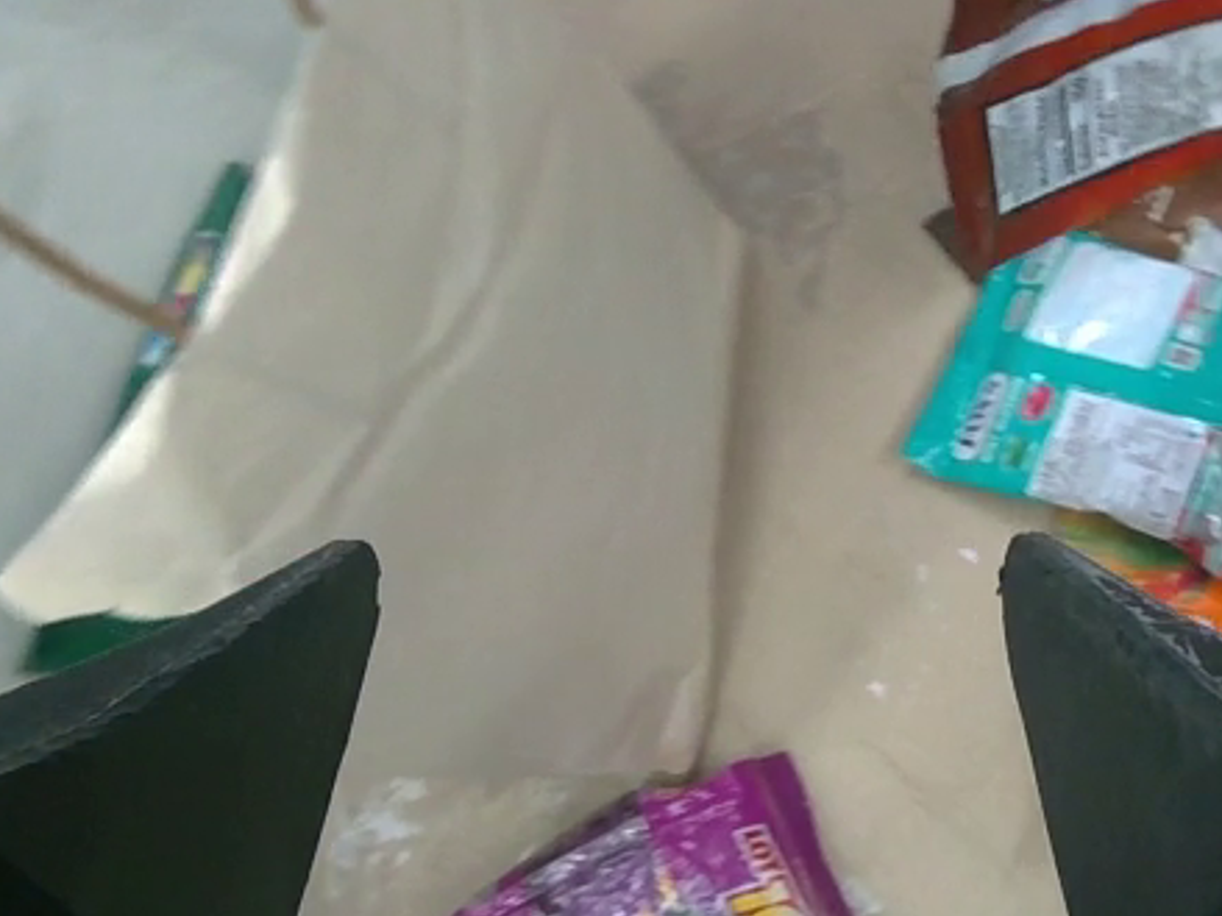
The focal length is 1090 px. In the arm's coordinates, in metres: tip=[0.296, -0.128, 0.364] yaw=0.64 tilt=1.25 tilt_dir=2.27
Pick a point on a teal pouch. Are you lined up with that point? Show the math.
Teal pouch: at (1173, 399)
Going straight down, the gripper lands at: (847, 759)
Offset right in the image ≈ 0.144 m
Offset up in the image ≈ 0.135 m
Image right, in the arm's axes = (cos(yaw), sin(yaw)) = (cos(0.64), sin(0.64)) = (0.802, 0.597)
Image up, in the arm's axes = (-sin(yaw), cos(yaw)) = (-0.597, 0.802)
Move = offset right × image right + offset up × image up = 0.144 × (0.802, 0.597) + 0.135 × (-0.597, 0.802) = (0.035, 0.194) m
New position = tip + move = (0.296, -0.128) + (0.035, 0.194) = (0.331, 0.066) m
Distance to move = √(0.035² + 0.194²) = 0.197 m
Lined up (within 0.02 m)? 0.197 ≥ 0.02, so no
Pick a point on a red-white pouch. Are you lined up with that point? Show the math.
Red-white pouch: at (1142, 23)
Going straight down, the gripper lands at: (847, 759)
Offset right in the image ≈ 0.138 m
Offset up in the image ≈ 0.267 m
Image right, in the arm's axes = (cos(yaw), sin(yaw)) = (cos(0.64), sin(0.64)) = (0.802, 0.597)
Image up, in the arm's axes = (-sin(yaw), cos(yaw)) = (-0.597, 0.802)
Move = offset right × image right + offset up × image up = 0.138 × (0.802, 0.597) + 0.267 × (-0.597, 0.802) = (-0.049, 0.297) m
New position = tip + move = (0.296, -0.128) + (-0.049, 0.297) = (0.247, 0.169) m
Distance to move = √((-0.049)² + 0.297²) = 0.301 m
Lined up (within 0.02 m)? 0.301 ≥ 0.02, so no
